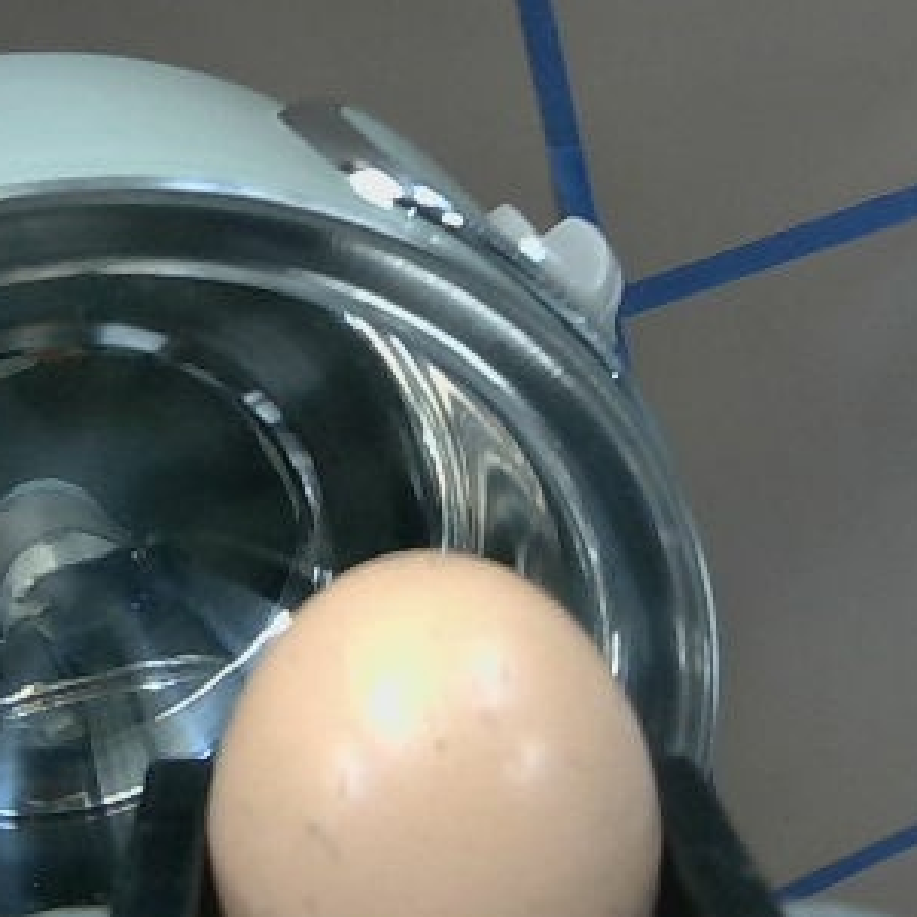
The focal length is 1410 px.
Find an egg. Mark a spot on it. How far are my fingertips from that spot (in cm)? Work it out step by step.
Where the fingertips would meet: pixel (418, 839), depth ≈ 16.0 cm
Egg: pixel (434, 814), depth ≈ 13.1 cm
Forward = object depth - fingertip depth = 13.1 - 16.0 = -2.9 cm
Right of the fingertips ≈ -0.1 cm
Down from the fingertips ≈ -1.3 cm
Total distance = √(forward² + right² + down²) = √((-2.9)² + (-0.1)² + (-1.3)²) = 3.2 cm
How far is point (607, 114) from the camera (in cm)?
38.6
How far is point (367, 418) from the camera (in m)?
0.33
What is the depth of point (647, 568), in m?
0.28
